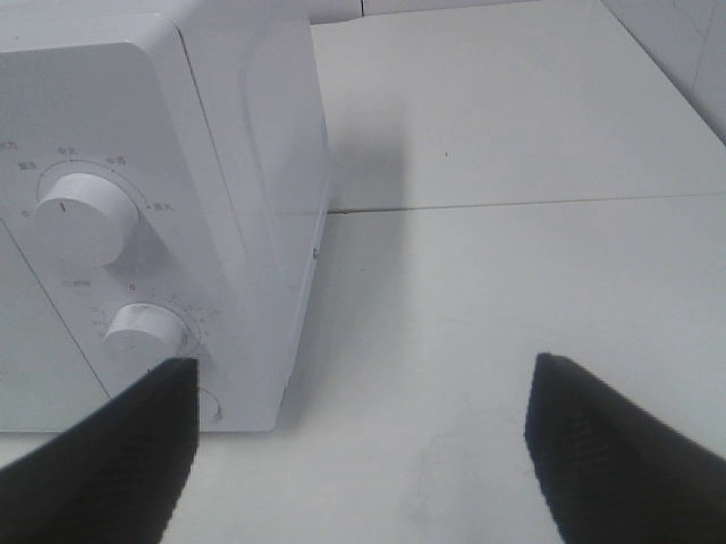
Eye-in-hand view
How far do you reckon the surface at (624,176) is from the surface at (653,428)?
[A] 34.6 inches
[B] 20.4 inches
[B]
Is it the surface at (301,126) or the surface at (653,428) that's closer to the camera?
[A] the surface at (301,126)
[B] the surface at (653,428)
[B]
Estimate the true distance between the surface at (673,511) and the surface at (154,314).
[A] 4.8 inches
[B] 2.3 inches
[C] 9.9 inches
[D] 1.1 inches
[C]
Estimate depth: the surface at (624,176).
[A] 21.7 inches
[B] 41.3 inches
[A]
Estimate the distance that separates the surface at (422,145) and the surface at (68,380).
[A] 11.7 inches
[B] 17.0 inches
[B]
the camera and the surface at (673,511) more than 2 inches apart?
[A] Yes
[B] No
[A]
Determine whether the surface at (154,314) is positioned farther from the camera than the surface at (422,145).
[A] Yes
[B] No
[B]
